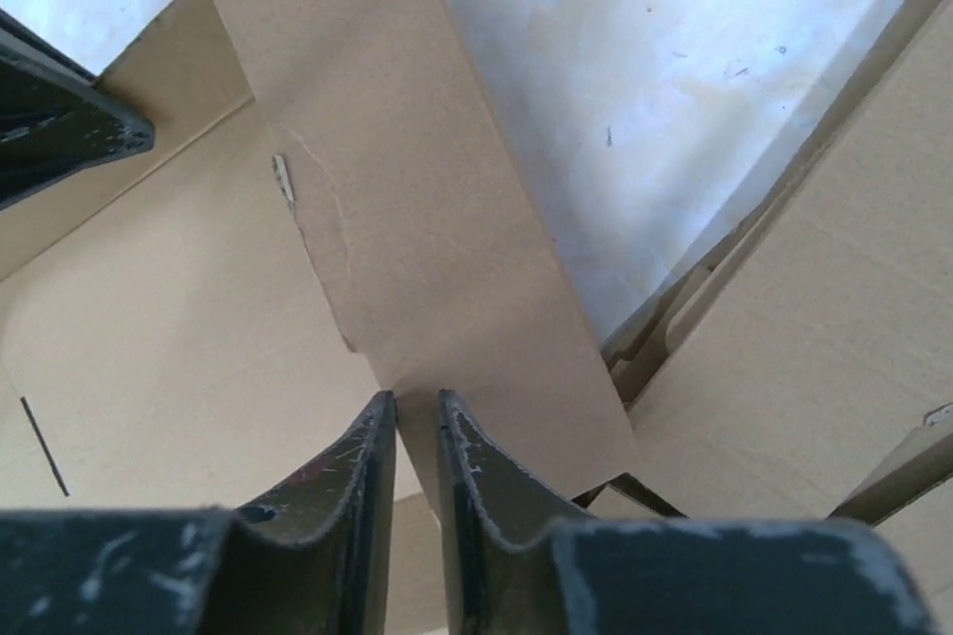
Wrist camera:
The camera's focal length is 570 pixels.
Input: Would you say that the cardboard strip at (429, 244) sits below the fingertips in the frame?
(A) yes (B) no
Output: (B)
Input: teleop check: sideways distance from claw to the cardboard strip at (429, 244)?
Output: 3 mm to the right
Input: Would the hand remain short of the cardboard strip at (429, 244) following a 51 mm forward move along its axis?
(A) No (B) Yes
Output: (A)
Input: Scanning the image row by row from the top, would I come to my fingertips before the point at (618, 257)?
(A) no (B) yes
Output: (A)
